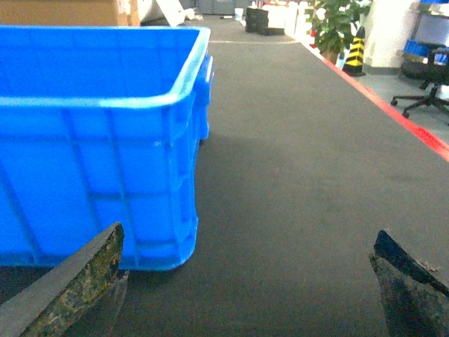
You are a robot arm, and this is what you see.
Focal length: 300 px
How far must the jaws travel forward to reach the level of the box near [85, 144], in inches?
4.2 inches more.

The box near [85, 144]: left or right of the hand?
It's left for the box near [85, 144].

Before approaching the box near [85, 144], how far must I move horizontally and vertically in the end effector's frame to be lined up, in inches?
Move 4.0 inches left and 0.8 inches down.

